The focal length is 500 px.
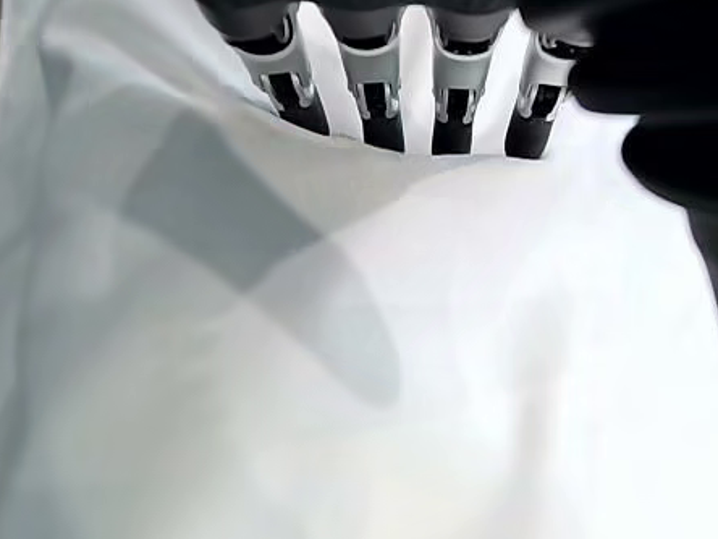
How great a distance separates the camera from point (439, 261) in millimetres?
156

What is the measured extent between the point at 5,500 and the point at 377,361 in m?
0.095

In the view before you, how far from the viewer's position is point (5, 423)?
0.132m

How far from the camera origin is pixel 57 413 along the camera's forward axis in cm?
13.3

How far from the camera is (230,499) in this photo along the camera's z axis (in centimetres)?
13.8

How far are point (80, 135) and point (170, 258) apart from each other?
4.1cm

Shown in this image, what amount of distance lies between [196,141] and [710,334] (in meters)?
0.189

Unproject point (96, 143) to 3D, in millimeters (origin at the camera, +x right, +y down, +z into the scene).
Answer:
(-70, -34, 144)

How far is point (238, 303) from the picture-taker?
0.147m

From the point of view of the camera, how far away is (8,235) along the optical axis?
0.457ft

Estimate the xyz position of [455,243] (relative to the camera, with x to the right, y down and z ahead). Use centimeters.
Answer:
(3.0, -0.8, 15.7)

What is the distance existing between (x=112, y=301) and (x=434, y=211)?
9.2cm

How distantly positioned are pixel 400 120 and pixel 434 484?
0.111 meters

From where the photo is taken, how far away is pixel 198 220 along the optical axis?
146 mm

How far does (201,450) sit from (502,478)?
0.089m

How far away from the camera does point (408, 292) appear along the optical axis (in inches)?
6.10

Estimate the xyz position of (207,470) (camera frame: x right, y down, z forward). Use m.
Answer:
(-0.039, 0.052, 0.138)

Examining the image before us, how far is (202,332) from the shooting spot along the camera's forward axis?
0.470 feet
